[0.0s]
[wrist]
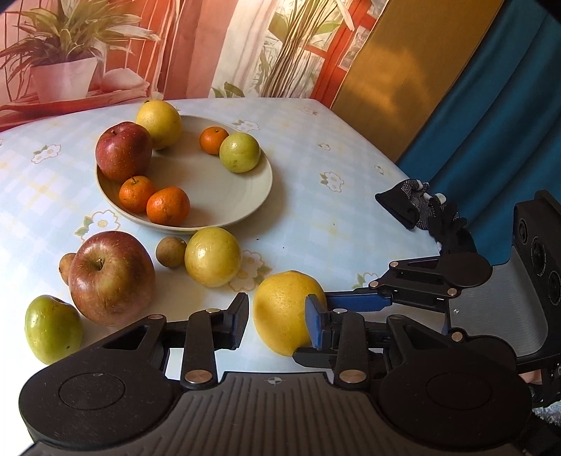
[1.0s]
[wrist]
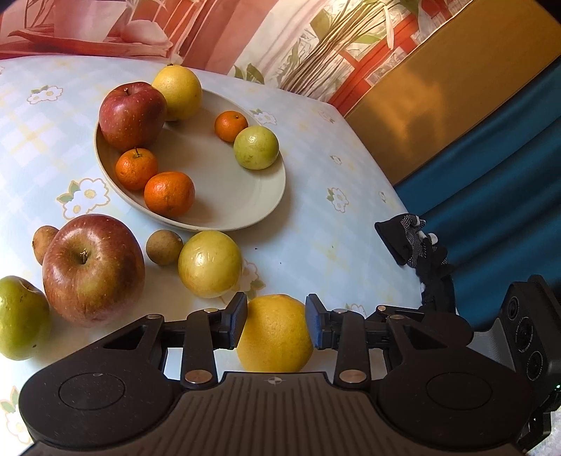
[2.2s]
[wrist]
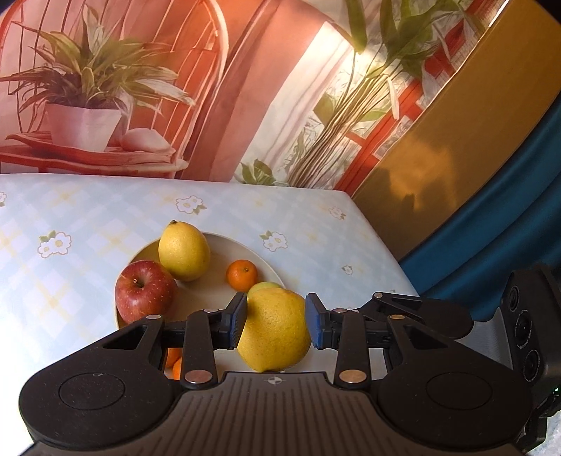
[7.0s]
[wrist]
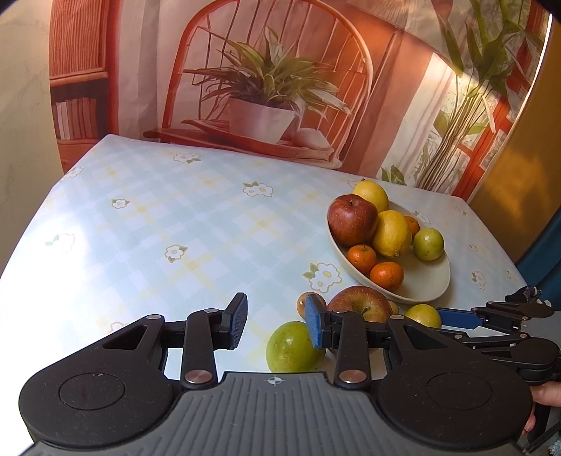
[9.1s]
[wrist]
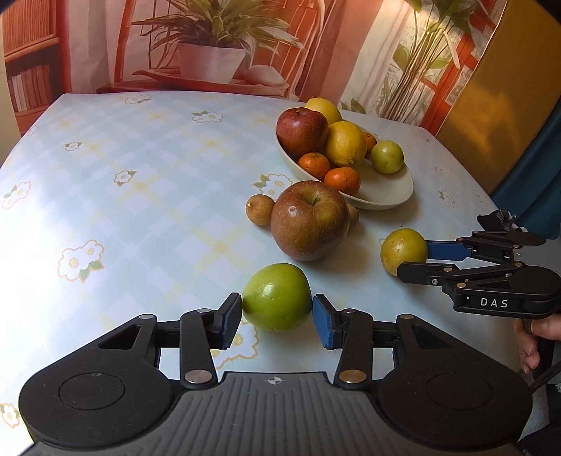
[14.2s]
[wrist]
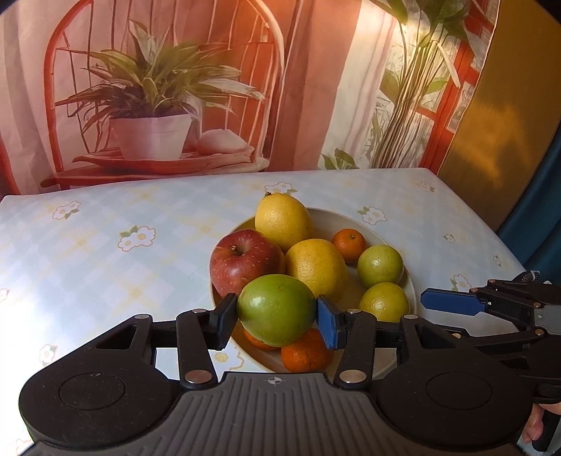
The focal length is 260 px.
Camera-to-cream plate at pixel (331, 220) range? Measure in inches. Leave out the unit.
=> 11.6
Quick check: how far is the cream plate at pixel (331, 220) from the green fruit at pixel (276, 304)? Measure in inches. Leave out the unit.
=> 7.2
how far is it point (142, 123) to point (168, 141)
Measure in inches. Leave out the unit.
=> 2.2
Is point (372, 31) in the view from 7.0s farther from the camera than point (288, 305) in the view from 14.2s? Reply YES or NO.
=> YES
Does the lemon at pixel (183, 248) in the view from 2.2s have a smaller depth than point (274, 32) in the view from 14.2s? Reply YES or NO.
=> YES
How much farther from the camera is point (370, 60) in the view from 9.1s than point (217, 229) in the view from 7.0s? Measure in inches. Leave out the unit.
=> 7.6
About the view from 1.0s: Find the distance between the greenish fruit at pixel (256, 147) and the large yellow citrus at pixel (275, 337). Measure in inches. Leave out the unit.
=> 7.0
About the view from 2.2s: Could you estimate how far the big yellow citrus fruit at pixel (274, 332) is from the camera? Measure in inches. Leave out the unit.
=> 5.8
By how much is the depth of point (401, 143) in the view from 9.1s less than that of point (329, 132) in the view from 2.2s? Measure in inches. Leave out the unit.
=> 3.2
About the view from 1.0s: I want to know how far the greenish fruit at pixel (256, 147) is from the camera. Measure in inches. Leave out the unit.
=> 9.8
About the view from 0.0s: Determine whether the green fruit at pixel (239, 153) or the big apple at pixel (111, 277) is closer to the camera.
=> big apple
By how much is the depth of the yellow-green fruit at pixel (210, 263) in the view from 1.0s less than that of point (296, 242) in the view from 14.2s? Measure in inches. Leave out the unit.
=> 2.9
